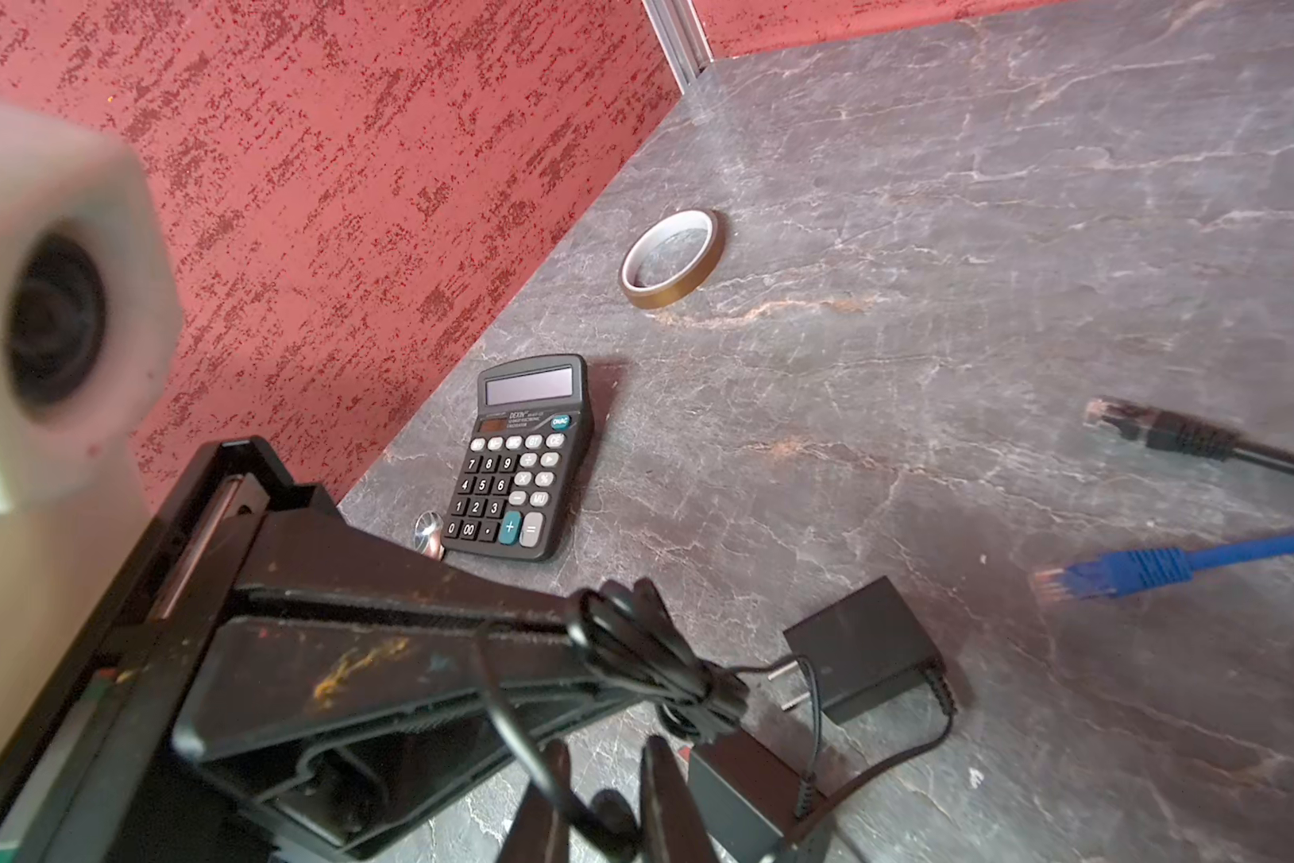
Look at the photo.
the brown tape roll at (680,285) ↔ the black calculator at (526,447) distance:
6.7 inches
